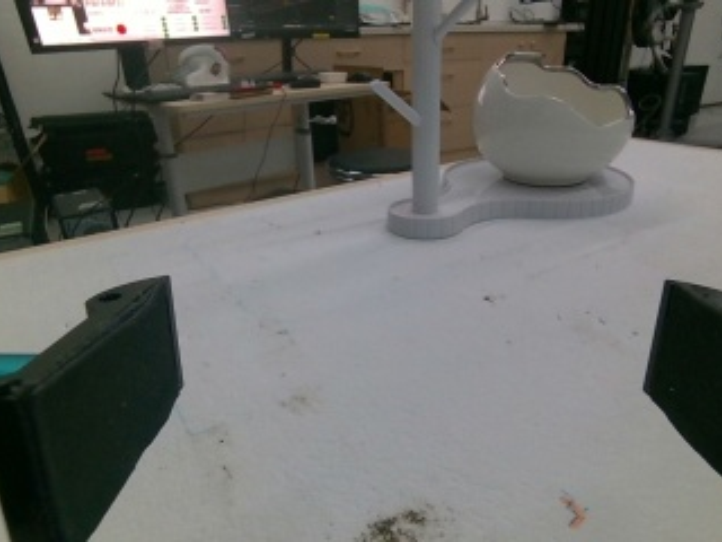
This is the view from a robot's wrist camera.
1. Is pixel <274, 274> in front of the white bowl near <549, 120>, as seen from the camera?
yes
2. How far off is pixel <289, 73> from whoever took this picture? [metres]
1.798 m
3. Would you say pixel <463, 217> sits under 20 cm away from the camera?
no
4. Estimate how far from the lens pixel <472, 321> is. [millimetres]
247 mm
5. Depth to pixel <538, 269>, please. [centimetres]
30.1 cm
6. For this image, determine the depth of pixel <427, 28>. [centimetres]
31.4 cm
